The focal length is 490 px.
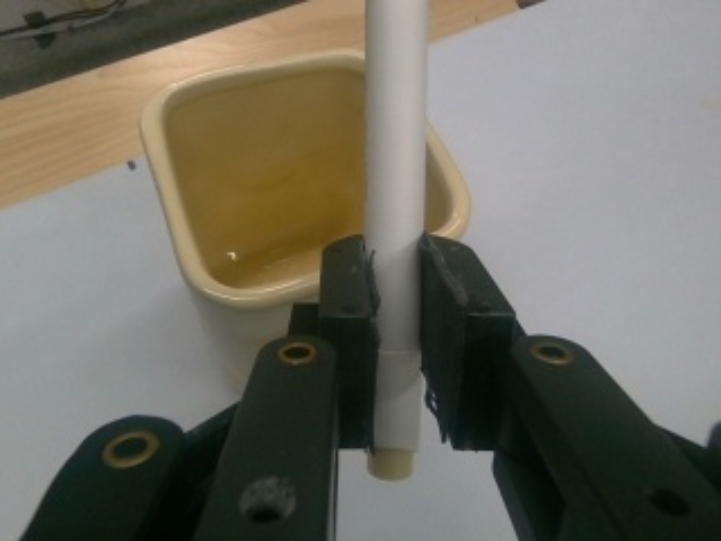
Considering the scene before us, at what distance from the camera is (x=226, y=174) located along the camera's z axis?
18.7cm

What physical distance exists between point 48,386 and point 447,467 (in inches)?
6.94

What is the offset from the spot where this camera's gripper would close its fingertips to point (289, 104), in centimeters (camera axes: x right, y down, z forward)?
(-3.1, -6.0, 6.0)

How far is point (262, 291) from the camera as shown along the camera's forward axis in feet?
0.391

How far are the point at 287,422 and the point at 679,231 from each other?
299mm

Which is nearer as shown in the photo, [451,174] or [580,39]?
[451,174]

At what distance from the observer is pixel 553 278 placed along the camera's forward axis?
26.1 cm

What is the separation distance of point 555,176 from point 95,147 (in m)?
0.277

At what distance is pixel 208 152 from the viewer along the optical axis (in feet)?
0.564

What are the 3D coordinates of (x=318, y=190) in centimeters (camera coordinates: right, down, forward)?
(-1.9, -3.6, 22.0)

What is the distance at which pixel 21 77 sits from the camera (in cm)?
115.4

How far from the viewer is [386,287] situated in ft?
0.344

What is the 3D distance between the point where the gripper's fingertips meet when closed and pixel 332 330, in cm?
3.6

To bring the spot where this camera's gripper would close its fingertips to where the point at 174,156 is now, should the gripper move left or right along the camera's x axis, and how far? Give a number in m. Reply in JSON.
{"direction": "left", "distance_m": 0.064}

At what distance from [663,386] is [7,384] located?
0.301m

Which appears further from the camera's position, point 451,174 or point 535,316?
point 535,316

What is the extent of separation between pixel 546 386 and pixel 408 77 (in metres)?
0.065

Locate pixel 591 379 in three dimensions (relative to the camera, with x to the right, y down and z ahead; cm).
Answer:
(3.2, 1.5, 6.9)

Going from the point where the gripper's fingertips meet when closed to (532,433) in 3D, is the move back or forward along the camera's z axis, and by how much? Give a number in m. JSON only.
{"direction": "back", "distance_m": 0.044}

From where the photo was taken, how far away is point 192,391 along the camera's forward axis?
21.3cm

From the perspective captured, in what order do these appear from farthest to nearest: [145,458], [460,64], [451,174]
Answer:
1. [460,64]
2. [451,174]
3. [145,458]

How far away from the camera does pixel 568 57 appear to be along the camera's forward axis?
344mm

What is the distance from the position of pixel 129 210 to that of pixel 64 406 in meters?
0.101

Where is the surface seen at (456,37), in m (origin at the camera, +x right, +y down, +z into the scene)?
(0.066, -0.161, 0.340)

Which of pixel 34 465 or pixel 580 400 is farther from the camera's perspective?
pixel 34 465

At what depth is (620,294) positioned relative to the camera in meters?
0.261

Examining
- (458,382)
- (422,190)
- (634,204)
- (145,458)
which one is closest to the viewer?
(145,458)
